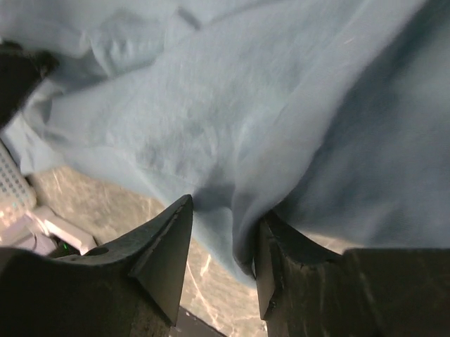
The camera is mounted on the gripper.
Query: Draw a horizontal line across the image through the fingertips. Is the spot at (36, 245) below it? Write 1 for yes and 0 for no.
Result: 1
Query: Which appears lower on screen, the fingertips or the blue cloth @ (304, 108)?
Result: the fingertips
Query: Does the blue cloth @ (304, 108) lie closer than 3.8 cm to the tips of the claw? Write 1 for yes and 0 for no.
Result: 0
